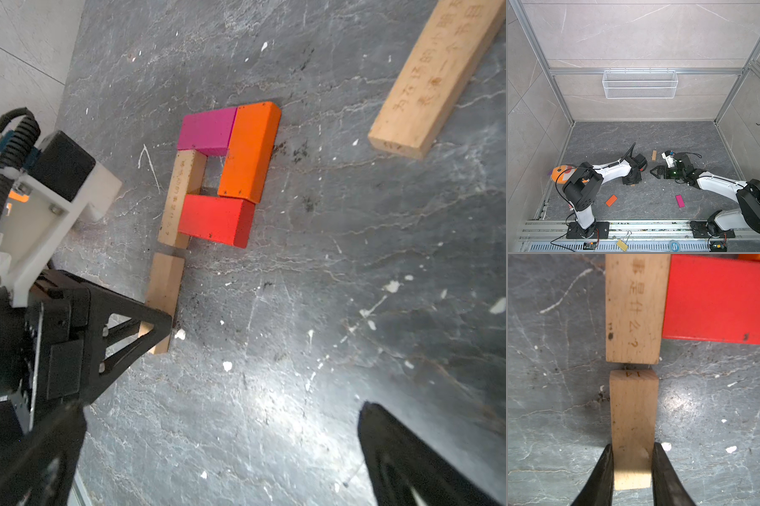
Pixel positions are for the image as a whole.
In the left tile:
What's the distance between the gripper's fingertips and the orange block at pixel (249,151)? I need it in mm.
About 151 mm
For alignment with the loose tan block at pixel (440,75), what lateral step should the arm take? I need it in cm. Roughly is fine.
9 cm right
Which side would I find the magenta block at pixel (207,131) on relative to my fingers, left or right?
Left
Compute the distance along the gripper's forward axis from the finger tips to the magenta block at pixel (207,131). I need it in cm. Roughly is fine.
About 18 cm
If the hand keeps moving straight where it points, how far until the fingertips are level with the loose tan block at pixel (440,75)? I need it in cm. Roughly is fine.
About 8 cm
